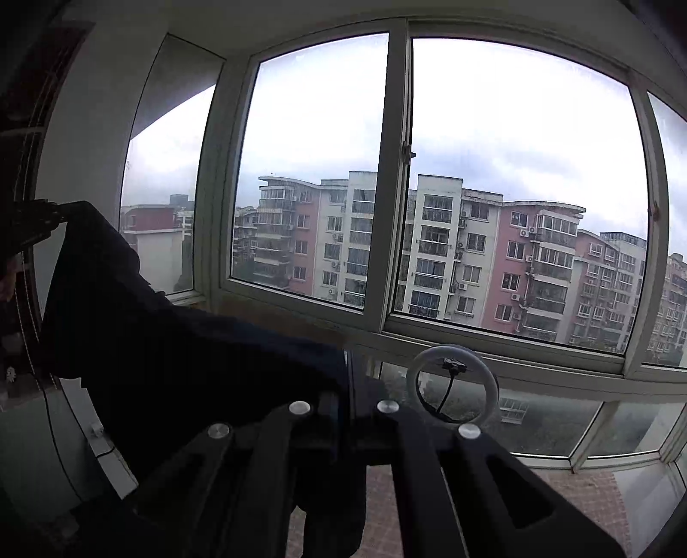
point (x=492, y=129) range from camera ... 59.5 centimeters
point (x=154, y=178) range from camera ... 81.7 centimeters
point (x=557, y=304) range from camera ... 61.0 centimeters
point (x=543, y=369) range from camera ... 56.0 centimeters
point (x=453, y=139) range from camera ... 65.4 centimeters
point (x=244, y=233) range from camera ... 98.5 centimeters
